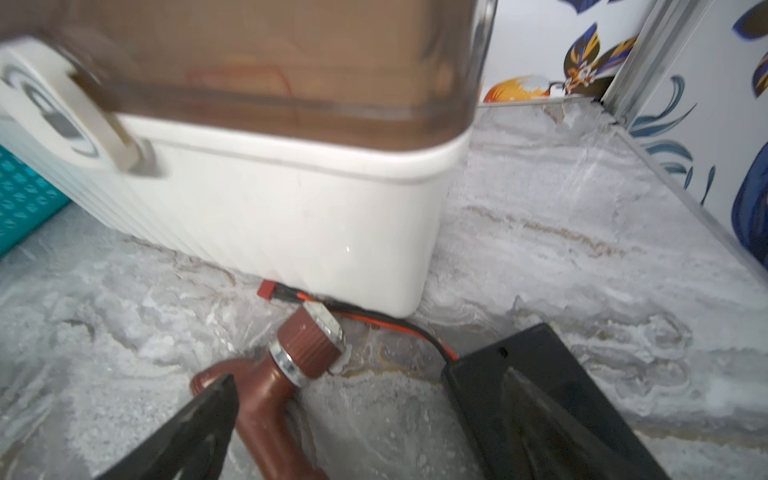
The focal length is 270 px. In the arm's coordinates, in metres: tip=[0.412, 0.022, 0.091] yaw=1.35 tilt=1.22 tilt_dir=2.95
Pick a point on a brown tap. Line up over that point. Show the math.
Brown tap: pixel (308, 347)
Spot straight below the gripper: (381, 431)
Error right in the picture ≈ -0.039 m
Error up in the picture ≈ 0.030 m
Picture right, in the arm's axes = (cos(yaw), sin(yaw)) = (cos(1.35), sin(1.35)) = (0.219, 0.976)
Picture up, in the arm's axes = (-sin(yaw), cos(yaw)) = (-0.976, 0.219)
Move = error right × picture right + error up × picture up = -0.039 × (0.219, 0.976) + 0.030 × (-0.976, 0.219) = (-0.038, -0.031) m
Target = tip + move = (0.412, 0.022) + (-0.038, -0.031) = (0.374, -0.009) m
Length of the move = √((-0.038)² + (-0.031)²) = 0.049 m
Lined up already (within 0.02 m)? 0.049 ≥ 0.02, so no
